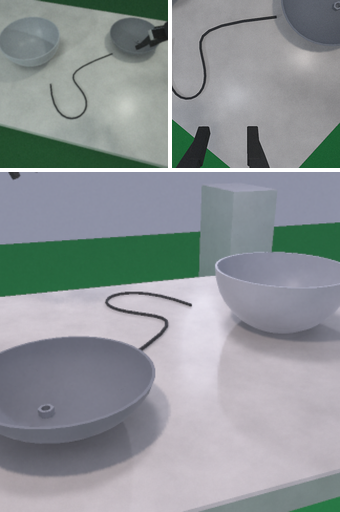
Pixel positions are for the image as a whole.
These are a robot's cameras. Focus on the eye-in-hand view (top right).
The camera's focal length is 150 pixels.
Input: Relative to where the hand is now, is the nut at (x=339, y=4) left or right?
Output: right
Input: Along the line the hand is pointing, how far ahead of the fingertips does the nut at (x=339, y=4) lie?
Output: Around 22.1 centimeters to go.
